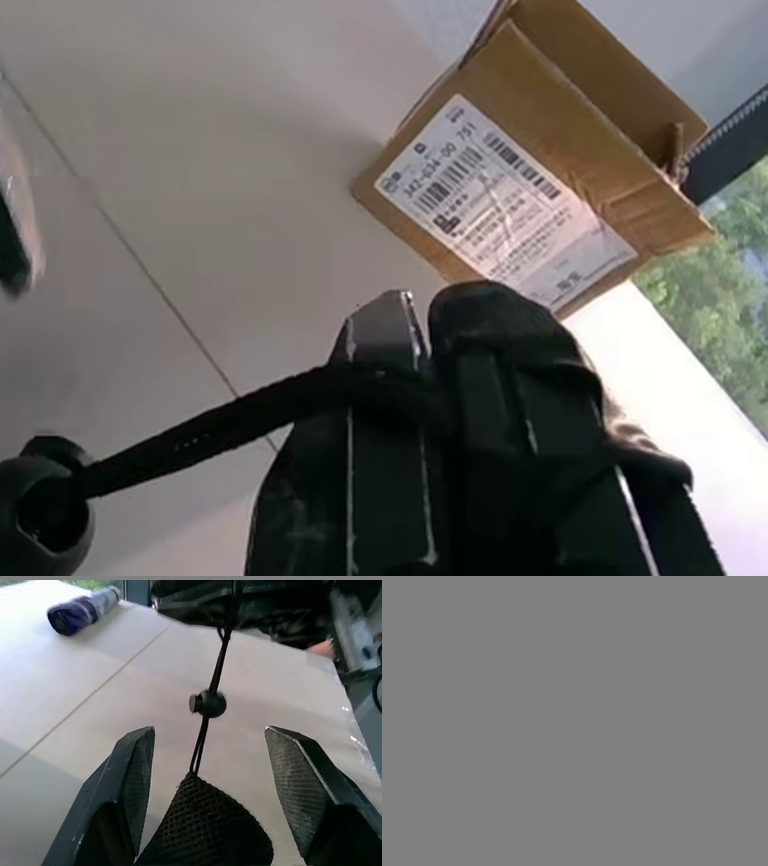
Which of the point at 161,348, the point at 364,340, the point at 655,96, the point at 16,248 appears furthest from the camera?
the point at 655,96

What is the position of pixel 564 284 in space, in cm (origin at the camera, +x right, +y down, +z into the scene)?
(8.6, -0.2, 38.7)

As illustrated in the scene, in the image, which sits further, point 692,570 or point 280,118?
point 280,118

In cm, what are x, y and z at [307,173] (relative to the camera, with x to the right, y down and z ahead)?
(-3.8, -5.7, 39.7)

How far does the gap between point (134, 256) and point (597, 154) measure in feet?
0.646

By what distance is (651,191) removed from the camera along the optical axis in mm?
346

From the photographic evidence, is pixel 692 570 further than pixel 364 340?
No

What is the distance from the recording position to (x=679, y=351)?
1.896 ft

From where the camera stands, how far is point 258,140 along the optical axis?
1.274 feet

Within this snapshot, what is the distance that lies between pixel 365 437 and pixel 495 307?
2.6 cm

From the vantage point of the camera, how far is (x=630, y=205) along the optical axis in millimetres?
354

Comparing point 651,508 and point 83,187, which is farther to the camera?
point 83,187

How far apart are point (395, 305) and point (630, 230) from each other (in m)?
0.295

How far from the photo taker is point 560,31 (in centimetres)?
39.3

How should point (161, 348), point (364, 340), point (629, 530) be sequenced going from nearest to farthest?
point (629, 530) → point (364, 340) → point (161, 348)

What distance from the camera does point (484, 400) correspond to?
7.0cm

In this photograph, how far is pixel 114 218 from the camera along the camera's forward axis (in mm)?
283

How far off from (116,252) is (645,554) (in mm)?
245

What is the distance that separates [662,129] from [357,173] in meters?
0.155

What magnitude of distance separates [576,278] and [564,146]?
2.66 inches

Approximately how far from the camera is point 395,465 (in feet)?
0.203

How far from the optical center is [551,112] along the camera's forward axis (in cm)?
34.3

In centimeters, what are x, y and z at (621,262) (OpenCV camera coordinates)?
(11.0, -1.2, 37.4)
